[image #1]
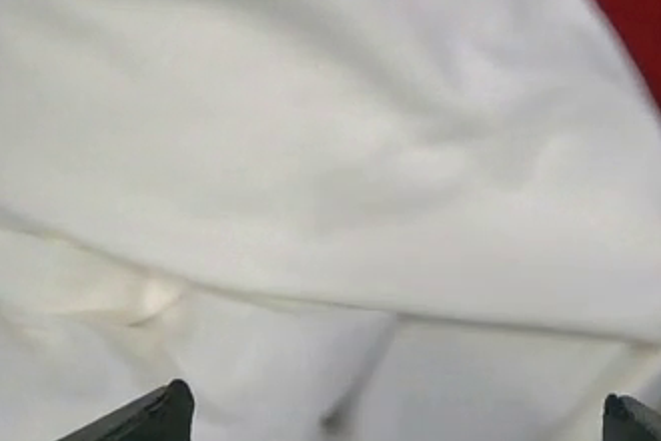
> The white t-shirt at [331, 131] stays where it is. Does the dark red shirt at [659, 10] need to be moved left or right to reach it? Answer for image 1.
left
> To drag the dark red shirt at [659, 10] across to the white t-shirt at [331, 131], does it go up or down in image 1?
down
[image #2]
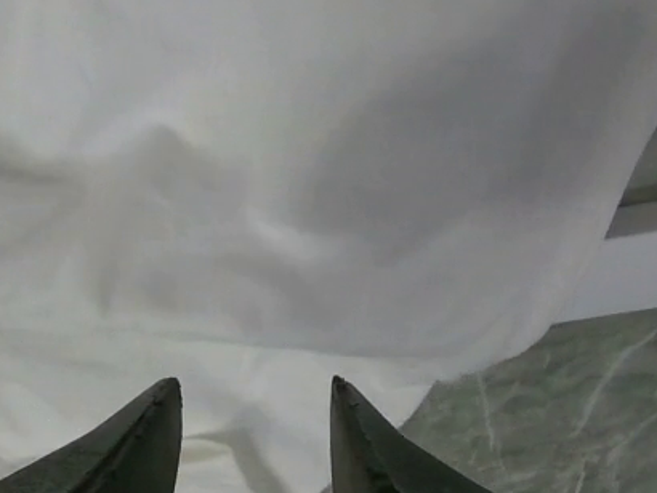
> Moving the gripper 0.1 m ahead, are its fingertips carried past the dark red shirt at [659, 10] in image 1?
no
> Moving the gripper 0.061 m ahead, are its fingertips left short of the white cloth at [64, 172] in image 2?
yes
